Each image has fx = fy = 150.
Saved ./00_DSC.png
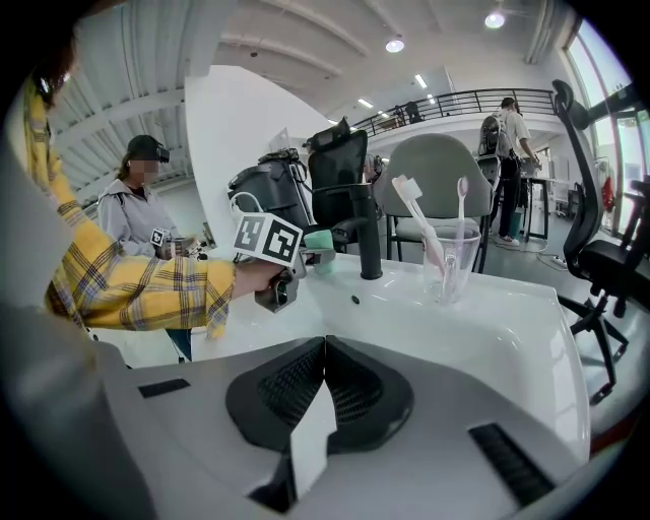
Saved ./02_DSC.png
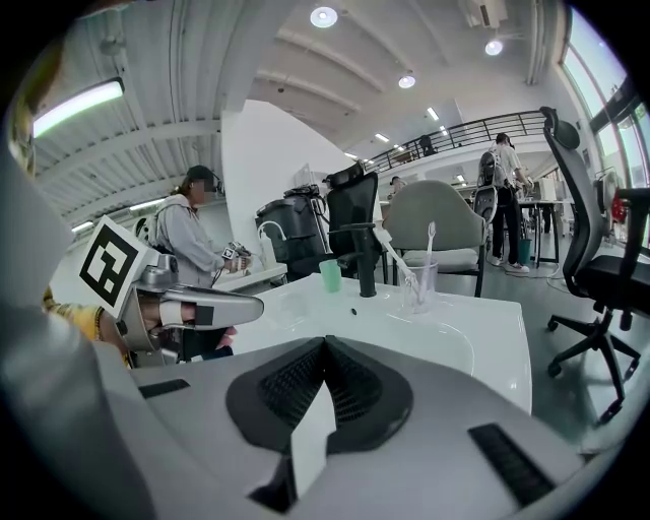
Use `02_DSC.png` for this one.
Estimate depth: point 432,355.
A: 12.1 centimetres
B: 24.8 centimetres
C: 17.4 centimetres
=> C
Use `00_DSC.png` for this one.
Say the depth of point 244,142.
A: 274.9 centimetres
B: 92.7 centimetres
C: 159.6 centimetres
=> C
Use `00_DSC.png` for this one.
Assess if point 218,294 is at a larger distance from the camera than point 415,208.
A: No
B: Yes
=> B
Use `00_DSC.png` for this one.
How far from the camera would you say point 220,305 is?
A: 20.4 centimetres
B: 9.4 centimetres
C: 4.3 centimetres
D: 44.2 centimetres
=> A
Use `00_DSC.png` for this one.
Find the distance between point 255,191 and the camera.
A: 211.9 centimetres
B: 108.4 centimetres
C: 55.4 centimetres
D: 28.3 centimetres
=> B
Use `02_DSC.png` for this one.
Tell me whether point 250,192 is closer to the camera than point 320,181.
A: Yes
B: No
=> A
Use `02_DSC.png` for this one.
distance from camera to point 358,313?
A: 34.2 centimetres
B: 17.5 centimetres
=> A
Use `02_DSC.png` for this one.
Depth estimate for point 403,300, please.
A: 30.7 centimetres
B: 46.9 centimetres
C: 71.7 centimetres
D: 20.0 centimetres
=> A
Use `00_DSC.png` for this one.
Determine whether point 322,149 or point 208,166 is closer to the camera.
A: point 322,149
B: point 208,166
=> A
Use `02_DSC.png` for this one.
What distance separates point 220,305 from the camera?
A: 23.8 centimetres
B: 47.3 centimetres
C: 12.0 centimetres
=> C
